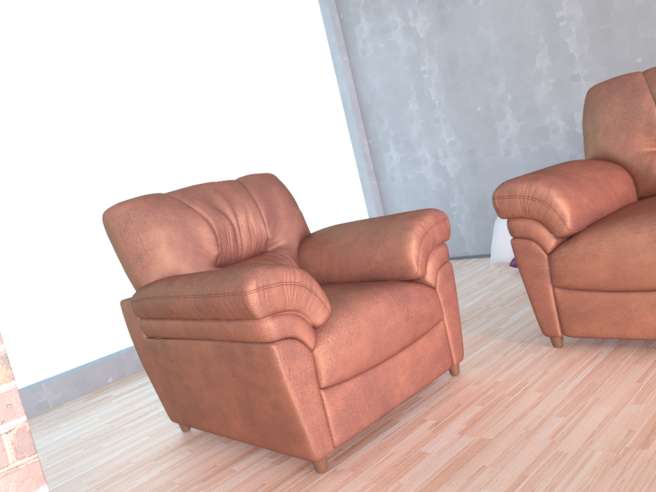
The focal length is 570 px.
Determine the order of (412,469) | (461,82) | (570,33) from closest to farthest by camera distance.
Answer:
(412,469)
(570,33)
(461,82)

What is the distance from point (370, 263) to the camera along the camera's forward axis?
6.79 feet

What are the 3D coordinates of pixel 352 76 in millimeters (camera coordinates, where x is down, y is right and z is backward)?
(-1416, 201, -4746)

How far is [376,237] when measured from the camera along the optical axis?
2076 millimetres

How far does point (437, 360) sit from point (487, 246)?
242cm

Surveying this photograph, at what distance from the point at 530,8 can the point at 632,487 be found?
3.16 m

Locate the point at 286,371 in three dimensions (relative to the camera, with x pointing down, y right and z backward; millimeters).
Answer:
(339, -111, -1528)

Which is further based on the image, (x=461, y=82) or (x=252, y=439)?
(x=461, y=82)

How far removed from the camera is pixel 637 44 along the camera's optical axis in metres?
3.22

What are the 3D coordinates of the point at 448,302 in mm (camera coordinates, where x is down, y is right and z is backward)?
(203, 437, -2057)

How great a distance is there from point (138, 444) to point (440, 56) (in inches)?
129

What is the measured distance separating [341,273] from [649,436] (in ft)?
3.73

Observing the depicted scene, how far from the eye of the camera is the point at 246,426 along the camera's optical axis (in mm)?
1769

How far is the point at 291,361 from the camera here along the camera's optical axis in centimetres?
154

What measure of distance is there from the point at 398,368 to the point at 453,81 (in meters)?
2.84

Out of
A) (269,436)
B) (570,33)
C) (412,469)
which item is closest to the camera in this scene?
(412,469)

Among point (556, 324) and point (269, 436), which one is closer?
point (269, 436)

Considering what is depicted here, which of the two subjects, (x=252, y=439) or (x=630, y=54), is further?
(x=630, y=54)

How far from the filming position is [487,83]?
12.8 ft

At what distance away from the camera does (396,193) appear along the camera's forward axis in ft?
15.5

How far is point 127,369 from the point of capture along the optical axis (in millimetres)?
3272

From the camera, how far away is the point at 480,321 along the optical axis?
2687 millimetres

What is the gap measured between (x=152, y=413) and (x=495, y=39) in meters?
3.12
